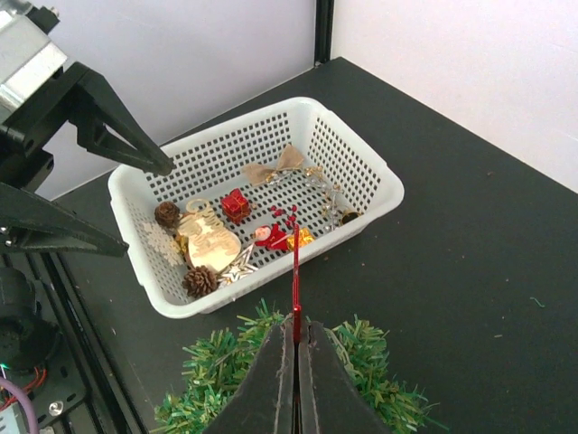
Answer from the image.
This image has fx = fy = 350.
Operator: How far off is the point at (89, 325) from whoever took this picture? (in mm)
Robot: 481 millimeters
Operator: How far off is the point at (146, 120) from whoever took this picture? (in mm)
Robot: 700 millimeters
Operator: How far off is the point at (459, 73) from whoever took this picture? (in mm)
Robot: 636 millimeters
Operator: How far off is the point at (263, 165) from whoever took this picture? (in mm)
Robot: 610 millimeters
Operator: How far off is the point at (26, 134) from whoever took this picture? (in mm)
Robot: 193 millimeters
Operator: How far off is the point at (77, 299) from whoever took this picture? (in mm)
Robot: 506 millimeters
